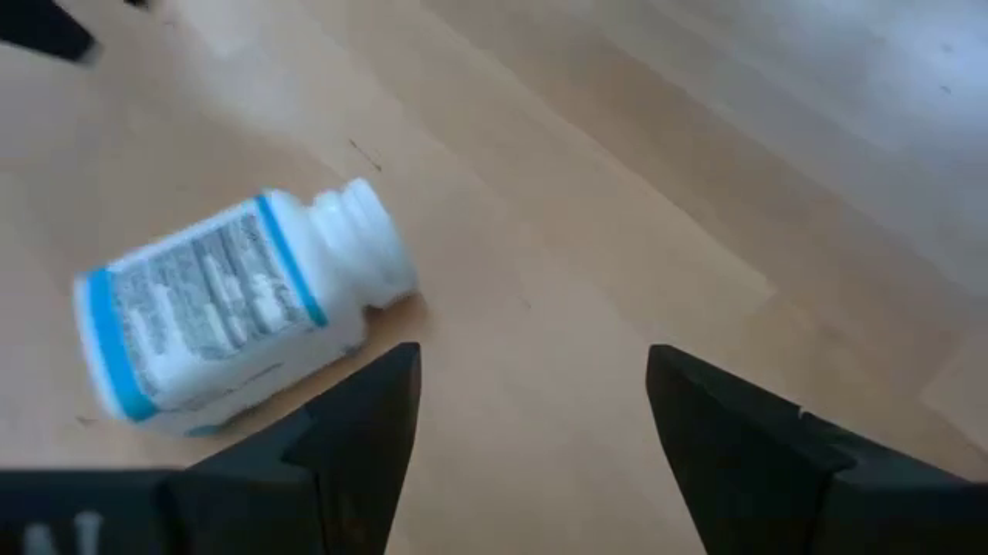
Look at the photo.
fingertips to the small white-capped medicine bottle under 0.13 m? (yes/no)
Yes.
